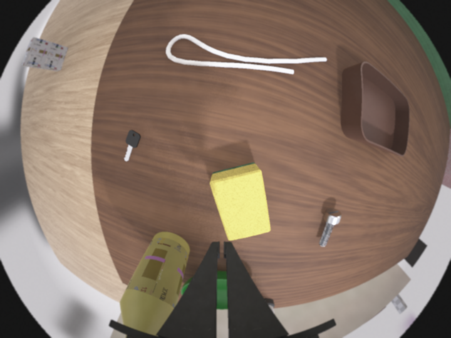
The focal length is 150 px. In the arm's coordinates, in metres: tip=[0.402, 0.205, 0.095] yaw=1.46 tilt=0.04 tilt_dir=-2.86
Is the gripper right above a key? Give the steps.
Key: pixel (131, 143)
Going straight down, the gripper lands at: (222, 218)
Offset right in the picture ≈ -0.123 m
Offset up in the picture ≈ 0.086 m
Picture right, in the arm's axes = (cos(yaw), sin(yaw)) = (cos(1.46), sin(1.46)) = (0.111, 0.994)
Picture up, in the arm's axes = (-sin(yaw), cos(yaw)) = (-0.994, 0.111)
Move = offset right · picture right + offset up · picture up = -0.123 · (0.111, 0.994) + 0.086 · (-0.994, 0.111) = (-0.099, -0.113) m
Goal = tip + move = (0.402, 0.205) + (-0.099, -0.113) = (0.303, 0.092) m
Distance to move = √((-0.099)² + (-0.113)²) = 0.150 m
Lined up (within 0.02 m)? 0.150 ≥ 0.02, so no
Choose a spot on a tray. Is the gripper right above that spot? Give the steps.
Tray: pixel (374, 109)
Going straight down, the gripper lands at: (222, 218)
Offset right in the picture ≈ 0.262 m
Offset up in the picture ≈ 0.160 m
Picture right, in the arm's axes = (cos(yaw), sin(yaw)) = (cos(1.46), sin(1.46)) = (0.111, 0.994)
Picture up, in the arm's axes = (-sin(yaw), cos(yaw)) = (-0.994, 0.111)
Move = offset right · picture right + offset up · picture up = 0.262 · (0.111, 0.994) + 0.160 · (-0.994, 0.111) = (-0.130, 0.278) m
Goal = tip + move = (0.402, 0.205) + (-0.130, 0.278) = (0.272, 0.483) m
Distance to move = √((-0.130)² + 0.278²) = 0.307 m
Lined up (within 0.02 m)? 0.307 ≥ 0.02, so no
